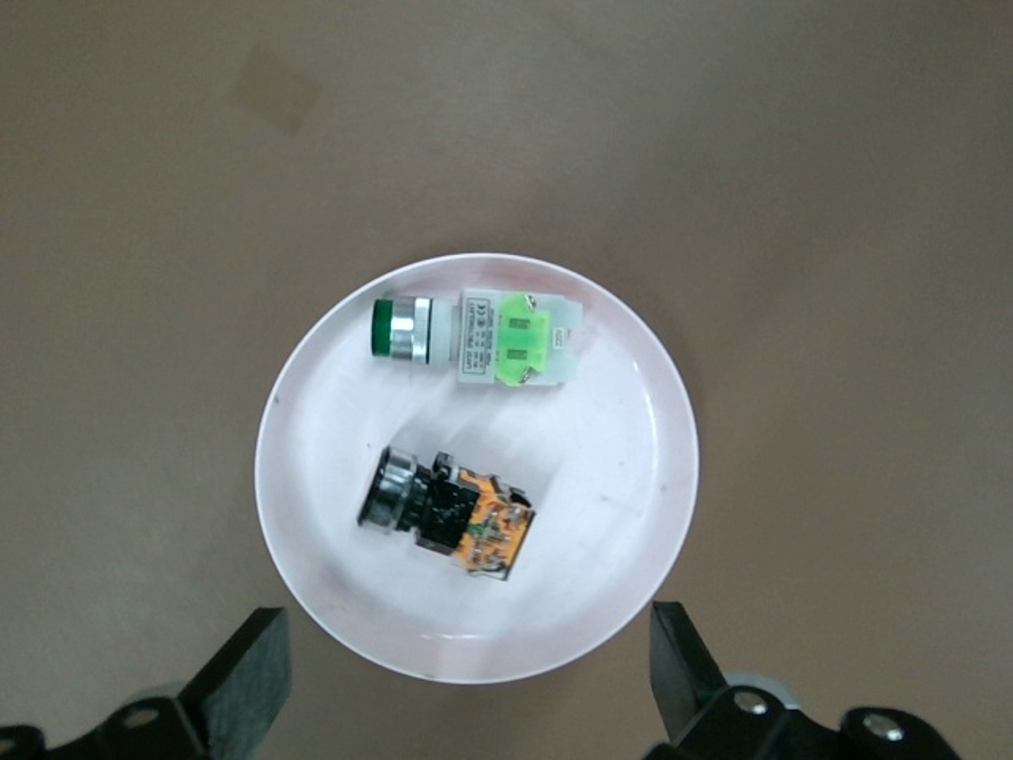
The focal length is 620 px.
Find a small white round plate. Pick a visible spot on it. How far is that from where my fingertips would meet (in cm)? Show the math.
Where the fingertips would meet: pixel (472, 618), depth ≈ 16.4 cm
Small white round plate: pixel (599, 447), depth ≈ 27.7 cm
Forward = object depth - fingertip depth = 27.7 - 16.4 = 11.3 cm
Right of the fingertips ≈ 5.0 cm
Down from the fingertips ≈ -3.5 cm
Distance = √(forward² + right² + down²) = √(11.3² + 5.0² + (-3.5)²) = 12.8 cm
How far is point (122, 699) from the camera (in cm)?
26.7
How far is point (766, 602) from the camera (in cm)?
29.9
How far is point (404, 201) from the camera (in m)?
0.254
